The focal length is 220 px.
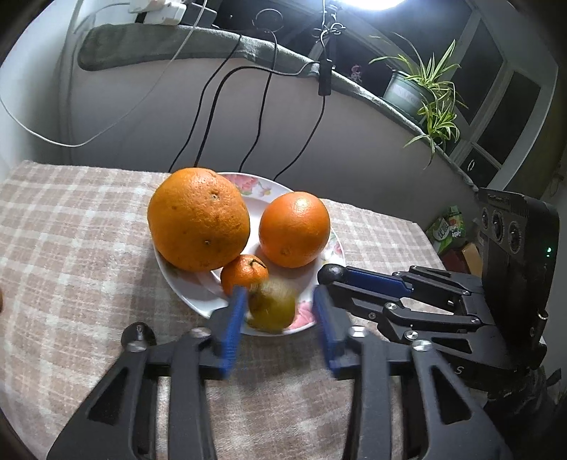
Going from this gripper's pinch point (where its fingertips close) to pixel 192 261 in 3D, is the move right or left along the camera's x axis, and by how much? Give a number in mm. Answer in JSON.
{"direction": "left", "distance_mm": 53}

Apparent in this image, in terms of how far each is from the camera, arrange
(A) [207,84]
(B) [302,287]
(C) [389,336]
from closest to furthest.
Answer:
1. (C) [389,336]
2. (B) [302,287]
3. (A) [207,84]

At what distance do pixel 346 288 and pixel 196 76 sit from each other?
1.182 ft

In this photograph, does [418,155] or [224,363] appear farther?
[418,155]

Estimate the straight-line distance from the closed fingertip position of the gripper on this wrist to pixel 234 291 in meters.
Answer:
0.031

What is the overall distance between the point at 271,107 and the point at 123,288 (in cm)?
34.9

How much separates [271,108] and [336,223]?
0.228 meters

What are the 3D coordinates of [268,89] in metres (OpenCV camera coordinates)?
(-0.019, -0.245, 0.307)

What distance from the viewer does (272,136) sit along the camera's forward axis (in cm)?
37.8

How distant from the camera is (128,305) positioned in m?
0.130

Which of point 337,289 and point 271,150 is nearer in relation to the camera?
point 337,289

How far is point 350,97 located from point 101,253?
445 millimetres

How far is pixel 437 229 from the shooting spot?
0.714 metres

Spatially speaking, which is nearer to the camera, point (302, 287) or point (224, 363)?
point (224, 363)

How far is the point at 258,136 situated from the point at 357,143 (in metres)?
0.214

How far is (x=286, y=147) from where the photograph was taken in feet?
1.320

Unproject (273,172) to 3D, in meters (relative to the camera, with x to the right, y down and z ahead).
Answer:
(-0.012, -0.130, 0.441)

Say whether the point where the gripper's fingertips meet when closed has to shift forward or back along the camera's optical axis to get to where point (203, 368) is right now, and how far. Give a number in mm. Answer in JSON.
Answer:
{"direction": "back", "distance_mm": 67}

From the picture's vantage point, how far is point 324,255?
21.7 cm

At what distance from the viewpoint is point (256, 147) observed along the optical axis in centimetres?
39.0

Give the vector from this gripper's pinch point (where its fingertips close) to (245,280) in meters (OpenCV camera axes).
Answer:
(-0.024, -0.003, 0.019)

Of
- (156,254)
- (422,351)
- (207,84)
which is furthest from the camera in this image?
(207,84)

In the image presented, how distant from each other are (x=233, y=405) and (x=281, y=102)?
412 millimetres

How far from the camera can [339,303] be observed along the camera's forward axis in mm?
141

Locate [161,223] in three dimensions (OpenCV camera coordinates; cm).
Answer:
(-7.1, -0.7, 11.6)

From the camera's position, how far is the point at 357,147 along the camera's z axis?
429 mm

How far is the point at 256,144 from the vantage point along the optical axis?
38.7 centimetres
